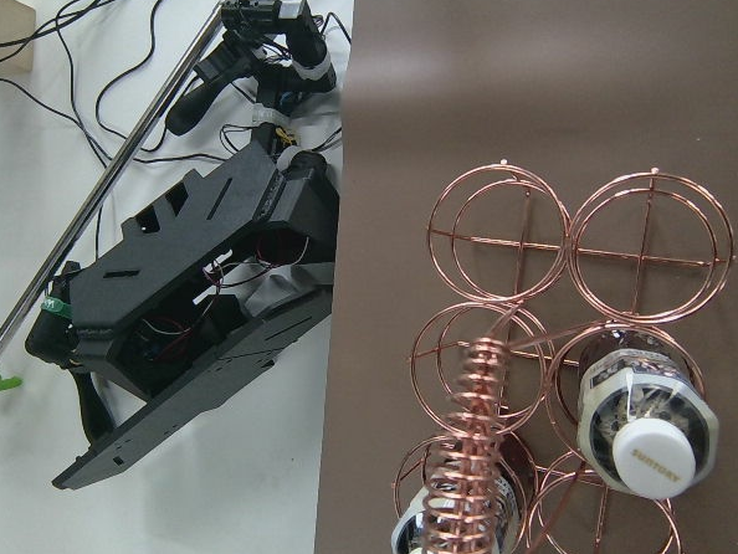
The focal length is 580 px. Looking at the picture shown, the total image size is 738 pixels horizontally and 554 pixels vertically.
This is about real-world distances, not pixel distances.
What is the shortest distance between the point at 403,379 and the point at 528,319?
0.393 feet

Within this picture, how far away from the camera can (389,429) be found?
0.506 meters

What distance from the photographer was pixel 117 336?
523 mm

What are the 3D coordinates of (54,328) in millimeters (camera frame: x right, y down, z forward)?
(-371, 61, 681)

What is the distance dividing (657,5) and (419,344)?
32.0 centimetres

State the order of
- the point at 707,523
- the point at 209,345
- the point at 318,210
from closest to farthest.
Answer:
the point at 707,523 < the point at 318,210 < the point at 209,345

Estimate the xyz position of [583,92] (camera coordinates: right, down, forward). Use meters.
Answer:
(0.167, -0.143, 0.450)

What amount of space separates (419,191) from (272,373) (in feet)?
0.968

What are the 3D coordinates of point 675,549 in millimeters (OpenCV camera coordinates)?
(224, 200, 418)

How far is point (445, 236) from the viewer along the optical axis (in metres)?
0.491

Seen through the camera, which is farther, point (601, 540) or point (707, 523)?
point (601, 540)

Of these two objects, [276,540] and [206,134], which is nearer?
[276,540]

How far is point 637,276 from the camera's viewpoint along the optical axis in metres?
0.429

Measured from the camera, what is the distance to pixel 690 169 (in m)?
0.420

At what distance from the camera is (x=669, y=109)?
42.6cm

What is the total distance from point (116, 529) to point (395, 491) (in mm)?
459

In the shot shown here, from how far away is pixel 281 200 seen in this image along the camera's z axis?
522 millimetres

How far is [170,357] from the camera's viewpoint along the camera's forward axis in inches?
24.10

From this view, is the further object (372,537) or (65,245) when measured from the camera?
(65,245)

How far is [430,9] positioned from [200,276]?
33.9 centimetres

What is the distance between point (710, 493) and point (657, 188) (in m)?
0.224

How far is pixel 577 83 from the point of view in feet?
1.482

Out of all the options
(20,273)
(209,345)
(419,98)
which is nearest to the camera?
(419,98)
